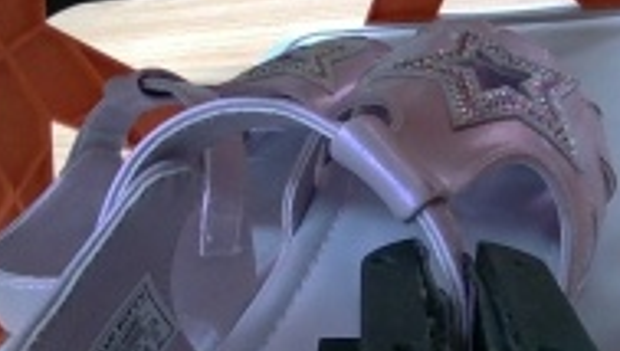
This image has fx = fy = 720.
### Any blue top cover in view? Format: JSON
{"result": false}

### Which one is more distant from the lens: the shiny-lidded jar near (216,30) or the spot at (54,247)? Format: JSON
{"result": null}

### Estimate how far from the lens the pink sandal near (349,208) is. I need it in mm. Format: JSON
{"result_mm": 167}

